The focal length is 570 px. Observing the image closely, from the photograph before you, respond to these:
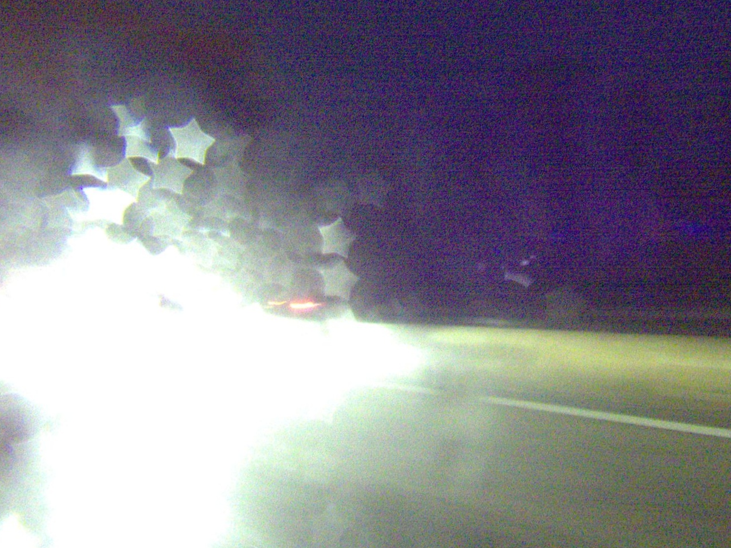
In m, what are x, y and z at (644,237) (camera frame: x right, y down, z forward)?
(18.54, -2.36, 37.63)

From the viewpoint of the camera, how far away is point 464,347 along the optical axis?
8125mm

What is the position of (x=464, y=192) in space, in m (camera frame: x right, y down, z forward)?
(10.89, -8.60, 61.97)

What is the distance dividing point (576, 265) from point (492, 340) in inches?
2169

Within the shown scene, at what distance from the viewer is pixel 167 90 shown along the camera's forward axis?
4.57ft

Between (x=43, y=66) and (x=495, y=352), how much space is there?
7.29 meters

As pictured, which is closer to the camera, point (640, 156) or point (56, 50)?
point (56, 50)

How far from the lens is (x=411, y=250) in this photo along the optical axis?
66.4m

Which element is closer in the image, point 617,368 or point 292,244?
point 292,244

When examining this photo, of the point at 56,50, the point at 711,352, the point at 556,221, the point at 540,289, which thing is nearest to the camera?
the point at 56,50

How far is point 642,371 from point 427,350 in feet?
9.91

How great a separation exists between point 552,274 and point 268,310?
4774 centimetres

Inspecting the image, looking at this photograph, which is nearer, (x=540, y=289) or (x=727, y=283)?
(x=727, y=283)

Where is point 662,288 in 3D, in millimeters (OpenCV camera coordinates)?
(19570, 917, 37319)

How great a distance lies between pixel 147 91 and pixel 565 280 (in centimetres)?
6231

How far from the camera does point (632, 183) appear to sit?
63.1 m

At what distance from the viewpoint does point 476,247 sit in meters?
61.8

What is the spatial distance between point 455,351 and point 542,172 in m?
51.7

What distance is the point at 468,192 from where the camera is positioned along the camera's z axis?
61.9 meters

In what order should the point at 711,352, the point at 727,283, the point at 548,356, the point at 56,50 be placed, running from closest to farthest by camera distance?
1. the point at 56,50
2. the point at 711,352
3. the point at 548,356
4. the point at 727,283

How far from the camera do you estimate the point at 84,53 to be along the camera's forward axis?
4.15 feet

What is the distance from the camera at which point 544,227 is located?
188 ft

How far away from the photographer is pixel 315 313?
46.8ft
